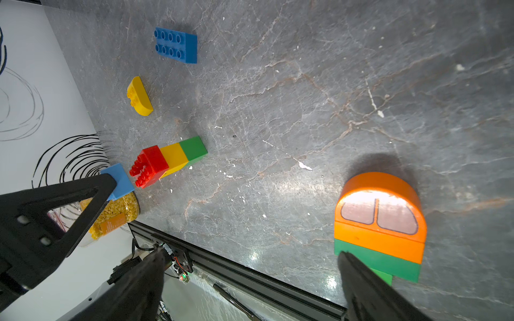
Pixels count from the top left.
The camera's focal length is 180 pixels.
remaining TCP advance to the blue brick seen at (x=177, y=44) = 8.2 inches.
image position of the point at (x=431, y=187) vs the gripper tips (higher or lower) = Higher.
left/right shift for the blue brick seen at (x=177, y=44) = 3.9 inches to the left.
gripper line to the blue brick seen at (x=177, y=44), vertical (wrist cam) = 4.3 inches up.
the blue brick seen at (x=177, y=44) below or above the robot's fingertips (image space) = Above.
